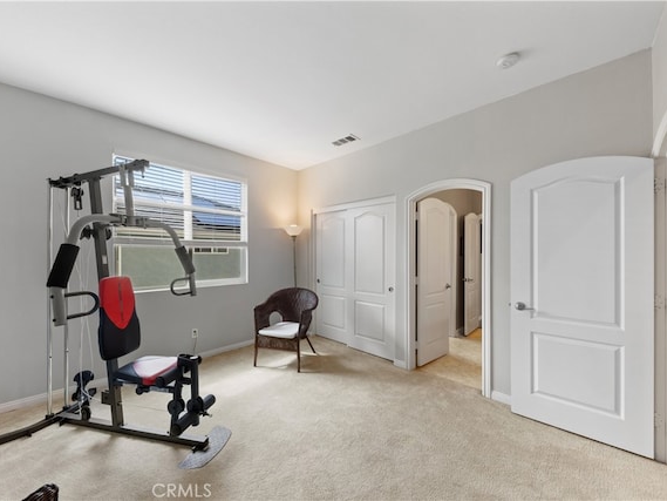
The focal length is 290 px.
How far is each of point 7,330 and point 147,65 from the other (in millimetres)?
2538

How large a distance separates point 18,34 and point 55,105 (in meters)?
0.99

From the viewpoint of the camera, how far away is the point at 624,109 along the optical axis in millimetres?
2202

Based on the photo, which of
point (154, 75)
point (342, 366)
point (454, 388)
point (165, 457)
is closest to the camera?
point (165, 457)

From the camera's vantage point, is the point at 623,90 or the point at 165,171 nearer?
the point at 623,90

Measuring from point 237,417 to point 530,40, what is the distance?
358cm

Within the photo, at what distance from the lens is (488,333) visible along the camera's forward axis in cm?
285

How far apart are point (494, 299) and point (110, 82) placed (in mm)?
3938

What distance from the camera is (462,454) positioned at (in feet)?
6.68

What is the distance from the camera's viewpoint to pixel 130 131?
3.18 metres

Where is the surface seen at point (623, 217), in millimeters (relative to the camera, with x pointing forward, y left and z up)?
(2123, -2030, 231)

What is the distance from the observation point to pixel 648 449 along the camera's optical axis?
2.03 meters

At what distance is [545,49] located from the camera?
2.13 meters

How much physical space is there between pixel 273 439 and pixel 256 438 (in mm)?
133

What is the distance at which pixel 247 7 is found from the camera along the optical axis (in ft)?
5.57

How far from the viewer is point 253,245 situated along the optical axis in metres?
4.40

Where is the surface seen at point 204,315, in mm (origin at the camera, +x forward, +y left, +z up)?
(3795, 1711, -849)

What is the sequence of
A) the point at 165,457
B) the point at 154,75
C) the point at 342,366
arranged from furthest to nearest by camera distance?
the point at 342,366
the point at 154,75
the point at 165,457

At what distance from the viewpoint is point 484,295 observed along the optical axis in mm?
2888

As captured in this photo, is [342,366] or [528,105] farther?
[342,366]

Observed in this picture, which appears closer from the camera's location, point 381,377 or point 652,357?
point 652,357

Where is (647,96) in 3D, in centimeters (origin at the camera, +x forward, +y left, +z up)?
(211, -219, 107)

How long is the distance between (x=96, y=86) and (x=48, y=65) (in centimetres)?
33
